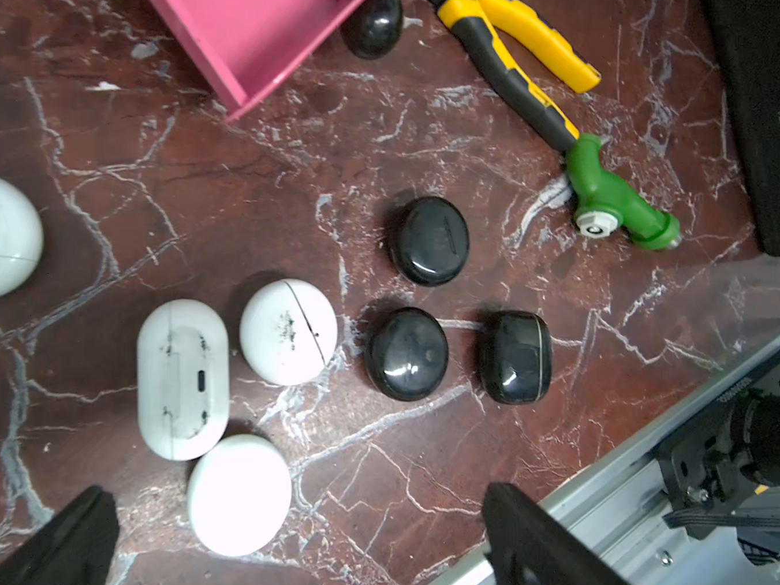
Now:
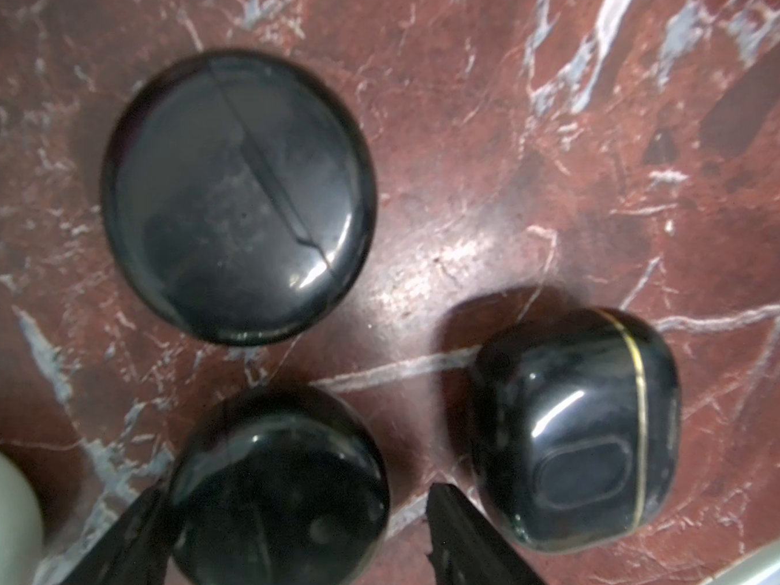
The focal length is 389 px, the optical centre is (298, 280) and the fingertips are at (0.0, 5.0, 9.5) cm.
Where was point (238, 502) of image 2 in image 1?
[406, 334]
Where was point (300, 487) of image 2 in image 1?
[426, 337]
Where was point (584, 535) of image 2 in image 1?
[522, 394]
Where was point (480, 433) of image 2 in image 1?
[486, 354]
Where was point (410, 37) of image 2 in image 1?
[471, 210]
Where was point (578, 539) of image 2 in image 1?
[519, 400]
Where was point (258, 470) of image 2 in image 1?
[414, 325]
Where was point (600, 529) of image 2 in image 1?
[527, 392]
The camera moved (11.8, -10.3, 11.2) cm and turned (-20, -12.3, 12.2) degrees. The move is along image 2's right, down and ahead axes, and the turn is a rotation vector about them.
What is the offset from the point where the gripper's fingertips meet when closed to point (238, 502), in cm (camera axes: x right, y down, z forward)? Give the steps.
Same point in image 1: (406, 334)
Lens distortion: small
With the camera's turn undone = (406, 334) rotated by (20, 12.3, -12.2) degrees = (502, 159)
Shift in y = 159 - 502 = -343 px
Pixels from centre = 159 - 280 = -121 px
Depth = (focal length * move down - pixels from centre * move ahead) / shift = (389 * (-10.3) - (-121) * 11.2) / (-343) = (-4006.7 - (-1355.2)) / (-343) = -2651.5 / (-343) = 7.7 cm
Right of the camera ≈ -1.2 cm
Down from the camera ≈ 4.1 cm
From the fingertips = (right, down, depth) - fingertips = (-1.2, 4.1, 7.7) - (0.0, 5.0, 9.5) = (-1.2, -0.9, -1.8) cm
Would the fingertips close on that exact spot? maybe
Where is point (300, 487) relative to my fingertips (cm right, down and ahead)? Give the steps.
Same point in image 1: (426, 337)
Lens distortion: small
With the camera's turn undone = (426, 337) rotated by (20, 12.3, -12.2) degrees = (527, 157)
Shift in y = 157 - 487 = -330 px
Pixels from centre = 157 - 280 = -123 px
Depth = (focal length * move down - pixels from centre * move ahead) / shift = (389 * (-10.3) - (-123) * 11.2) / (-330) = (-4006.7 - (-1377.6)) / (-330) = -2629.1 / (-330) = 8.0 cm
Right of the camera ≈ 0.0 cm
Down from the camera ≈ 4.0 cm
From the fingertips = (right, down, depth) - fingertips = (0.0, 4.0, 8.0) - (0.0, 5.0, 9.5) = (0.0, -1.0, -1.5) cm
Would the fingertips close on that exact spot? maybe
